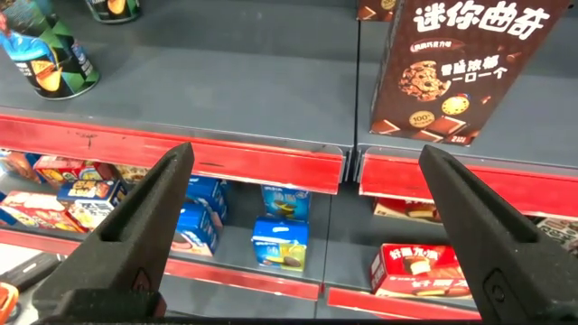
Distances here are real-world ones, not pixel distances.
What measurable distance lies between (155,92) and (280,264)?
393 mm

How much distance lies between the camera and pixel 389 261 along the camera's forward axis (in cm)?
50.7

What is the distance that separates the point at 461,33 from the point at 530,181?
0.15m

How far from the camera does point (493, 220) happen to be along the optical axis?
0.08 metres

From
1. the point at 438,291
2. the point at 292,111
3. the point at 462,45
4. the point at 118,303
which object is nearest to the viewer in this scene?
the point at 118,303

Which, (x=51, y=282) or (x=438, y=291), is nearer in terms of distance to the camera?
(x=51, y=282)

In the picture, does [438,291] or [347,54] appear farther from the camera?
[438,291]

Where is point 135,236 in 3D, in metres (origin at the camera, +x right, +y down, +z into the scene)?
(-0.040, 0.020, 0.076)

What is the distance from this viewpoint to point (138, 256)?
0.08 meters

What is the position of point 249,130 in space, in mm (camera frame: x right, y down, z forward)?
(-41, -31, 299)

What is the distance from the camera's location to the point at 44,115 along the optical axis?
315mm

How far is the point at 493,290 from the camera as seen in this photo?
0.08 meters

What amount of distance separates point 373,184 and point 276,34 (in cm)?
25.9

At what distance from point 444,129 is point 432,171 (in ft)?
0.56

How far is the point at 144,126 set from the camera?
30.5 cm

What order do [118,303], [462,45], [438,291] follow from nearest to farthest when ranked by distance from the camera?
[118,303], [462,45], [438,291]

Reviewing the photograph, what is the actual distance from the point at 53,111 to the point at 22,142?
0.06m

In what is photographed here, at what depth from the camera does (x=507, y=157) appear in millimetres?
260

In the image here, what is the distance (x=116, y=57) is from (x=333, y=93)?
0.29m

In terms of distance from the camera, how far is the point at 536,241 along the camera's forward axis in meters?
0.08

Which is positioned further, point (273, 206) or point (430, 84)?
point (273, 206)

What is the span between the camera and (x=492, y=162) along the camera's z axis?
0.26 meters

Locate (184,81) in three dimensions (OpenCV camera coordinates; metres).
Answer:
(-0.125, -0.095, 0.349)
